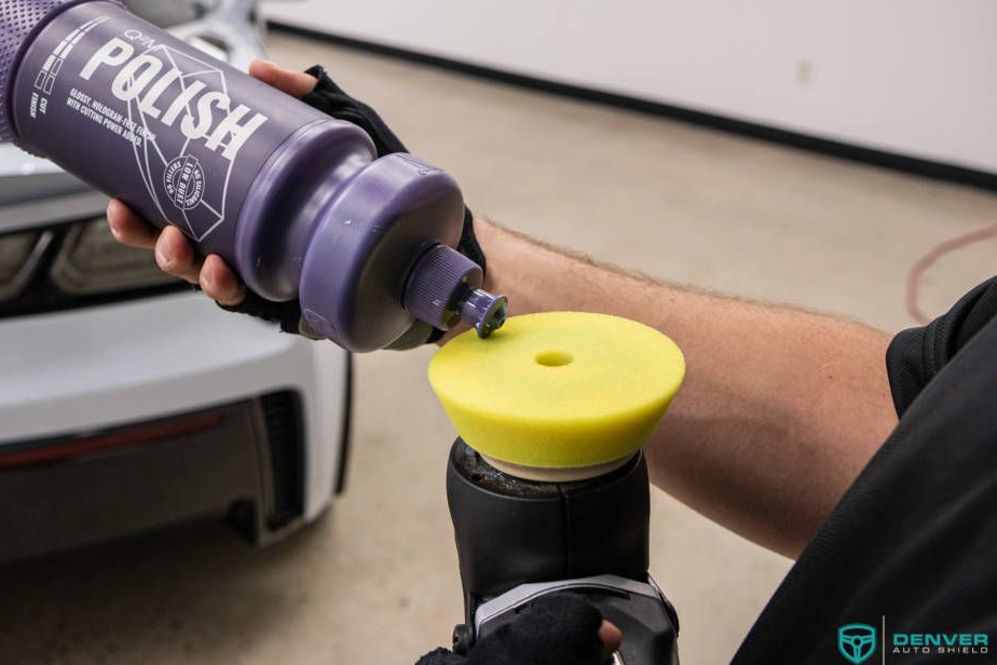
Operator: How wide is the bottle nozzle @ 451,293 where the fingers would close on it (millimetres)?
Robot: 33 mm
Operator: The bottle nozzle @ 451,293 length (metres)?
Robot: 0.047 m
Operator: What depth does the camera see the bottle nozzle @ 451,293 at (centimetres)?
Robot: 64.3 cm
